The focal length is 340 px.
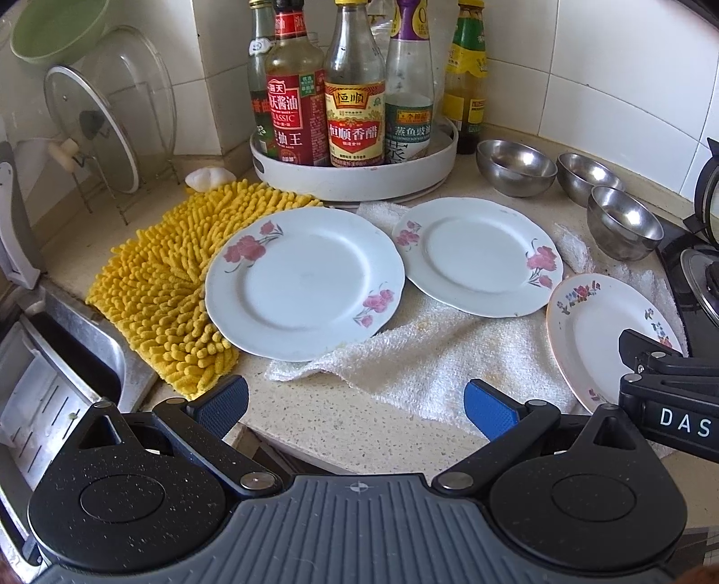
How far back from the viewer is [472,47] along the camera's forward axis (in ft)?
1.169

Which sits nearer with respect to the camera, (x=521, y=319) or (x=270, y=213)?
(x=521, y=319)

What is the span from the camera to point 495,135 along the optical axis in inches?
19.61

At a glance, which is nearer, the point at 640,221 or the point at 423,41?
the point at 423,41

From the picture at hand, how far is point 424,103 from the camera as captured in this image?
0.319 meters

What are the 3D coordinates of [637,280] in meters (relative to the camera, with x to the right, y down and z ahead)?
(0.336, -0.028, 0.298)

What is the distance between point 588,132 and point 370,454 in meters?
0.597

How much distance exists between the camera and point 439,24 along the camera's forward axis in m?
0.355

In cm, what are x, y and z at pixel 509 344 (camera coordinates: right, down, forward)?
(12.3, 3.3, 25.1)

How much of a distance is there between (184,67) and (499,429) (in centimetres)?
52.1

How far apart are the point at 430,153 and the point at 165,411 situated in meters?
0.429

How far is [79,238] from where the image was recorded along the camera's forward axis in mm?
398

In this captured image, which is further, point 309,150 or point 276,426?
point 309,150

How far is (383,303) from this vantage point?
26.8 cm

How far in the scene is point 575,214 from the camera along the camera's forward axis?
15.20 inches

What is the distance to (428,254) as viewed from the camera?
0.316 meters

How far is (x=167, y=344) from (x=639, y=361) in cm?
31.1
